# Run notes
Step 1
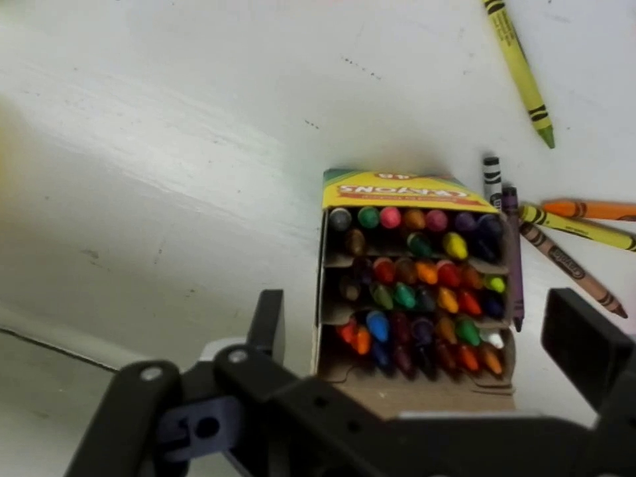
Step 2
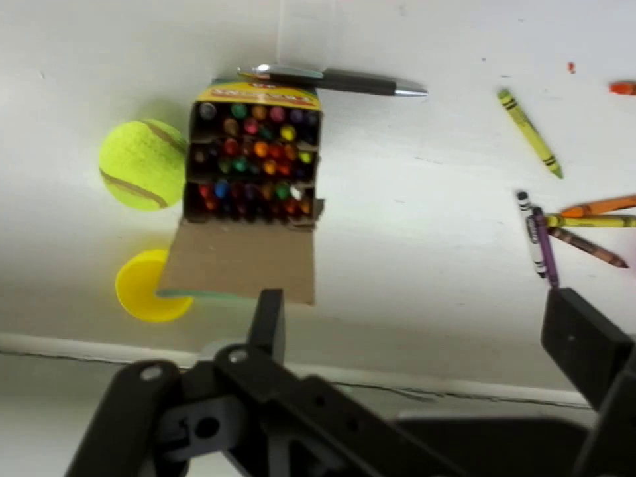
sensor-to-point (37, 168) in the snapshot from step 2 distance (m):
0.367
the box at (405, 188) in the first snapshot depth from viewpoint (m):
0.221
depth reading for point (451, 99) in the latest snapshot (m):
0.357
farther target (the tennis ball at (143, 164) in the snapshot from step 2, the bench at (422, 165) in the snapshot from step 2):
bench
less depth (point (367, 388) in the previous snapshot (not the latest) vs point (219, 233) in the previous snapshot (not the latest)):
point (367, 388) in the previous snapshot (not the latest)
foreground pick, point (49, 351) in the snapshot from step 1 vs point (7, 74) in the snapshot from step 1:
point (7, 74) in the snapshot from step 1
